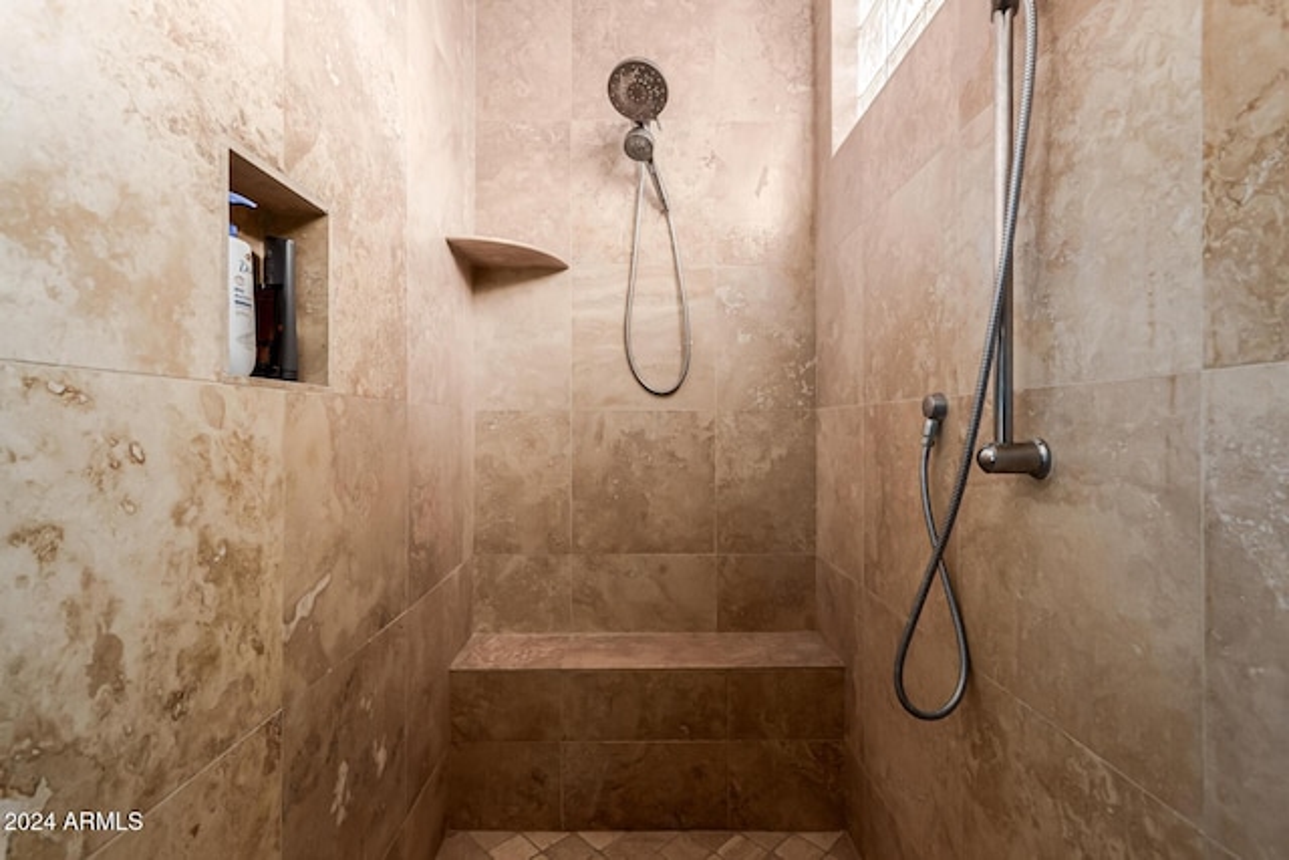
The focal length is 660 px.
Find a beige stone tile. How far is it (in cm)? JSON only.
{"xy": [1102, 575], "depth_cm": 88.2}
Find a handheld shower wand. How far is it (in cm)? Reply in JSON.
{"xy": [637, 146], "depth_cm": 176.2}
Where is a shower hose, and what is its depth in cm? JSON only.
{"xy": [633, 289], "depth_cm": 186.1}
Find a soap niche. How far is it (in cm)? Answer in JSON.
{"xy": [307, 254], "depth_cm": 107.4}
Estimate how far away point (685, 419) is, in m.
1.875
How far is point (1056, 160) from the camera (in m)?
0.946
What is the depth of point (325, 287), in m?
1.082
